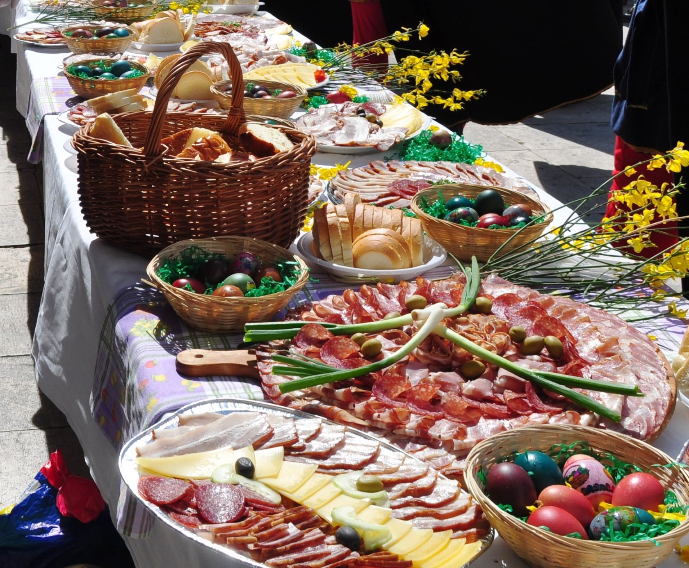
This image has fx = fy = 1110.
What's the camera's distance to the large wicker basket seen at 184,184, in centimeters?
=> Its depth is about 173.3cm.
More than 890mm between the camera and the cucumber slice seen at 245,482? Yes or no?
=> yes
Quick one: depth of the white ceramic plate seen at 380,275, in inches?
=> Maybe 70.9in.
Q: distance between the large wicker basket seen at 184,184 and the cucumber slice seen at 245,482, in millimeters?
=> The distance is about 588mm.
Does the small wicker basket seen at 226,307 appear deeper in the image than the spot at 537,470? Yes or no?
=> yes
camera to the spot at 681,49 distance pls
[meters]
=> I'd estimate 2.518m.
